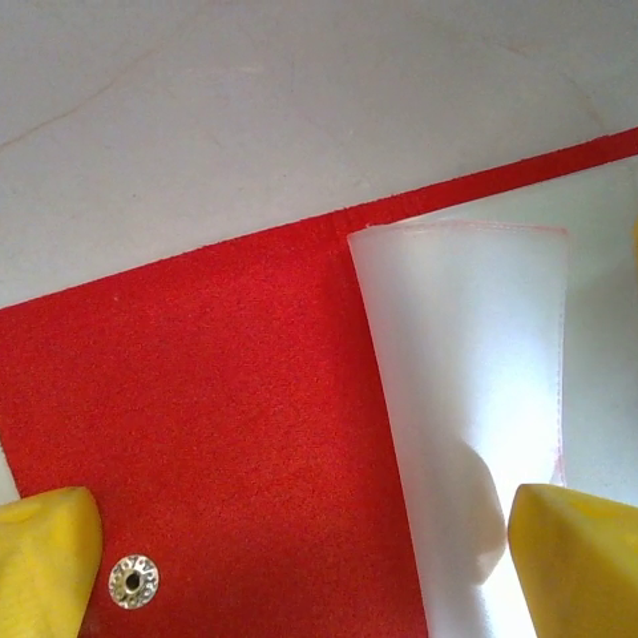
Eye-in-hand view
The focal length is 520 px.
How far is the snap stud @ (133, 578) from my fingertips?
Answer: 3.4 centimetres, roughly.
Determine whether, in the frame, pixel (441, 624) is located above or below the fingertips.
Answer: Pixel (441, 624) appears below the fingertips in the frame.
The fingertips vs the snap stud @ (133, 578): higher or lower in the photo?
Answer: In the photo, the fingertips appear higher than the snap stud @ (133, 578).
